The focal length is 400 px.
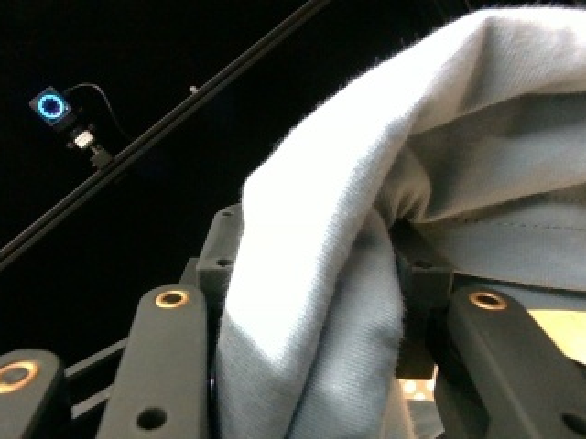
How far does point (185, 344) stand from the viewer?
61 millimetres

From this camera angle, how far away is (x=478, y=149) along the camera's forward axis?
9.6cm

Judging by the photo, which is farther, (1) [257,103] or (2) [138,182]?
(1) [257,103]

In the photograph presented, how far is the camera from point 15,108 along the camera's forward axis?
913 millimetres

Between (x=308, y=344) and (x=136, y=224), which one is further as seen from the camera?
(x=136, y=224)

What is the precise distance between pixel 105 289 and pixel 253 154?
1.816 ft

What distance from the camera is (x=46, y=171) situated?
0.96 metres

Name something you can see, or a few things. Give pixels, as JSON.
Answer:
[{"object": "pale blue fabric", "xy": [352, 275]}]

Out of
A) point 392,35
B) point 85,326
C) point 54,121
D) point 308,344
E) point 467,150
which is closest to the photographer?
point 308,344

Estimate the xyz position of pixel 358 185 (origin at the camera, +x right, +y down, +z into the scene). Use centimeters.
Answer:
(1.0, -0.5, 6.5)

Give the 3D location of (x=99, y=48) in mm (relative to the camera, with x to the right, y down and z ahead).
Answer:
(-480, -426, 952)

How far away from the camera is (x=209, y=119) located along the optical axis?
1068 mm

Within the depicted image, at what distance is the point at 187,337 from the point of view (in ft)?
0.21

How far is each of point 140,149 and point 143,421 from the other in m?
1.04

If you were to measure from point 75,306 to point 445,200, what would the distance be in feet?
3.71

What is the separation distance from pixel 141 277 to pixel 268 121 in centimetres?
56.3

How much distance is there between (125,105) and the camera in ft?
3.28

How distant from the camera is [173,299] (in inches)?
2.94
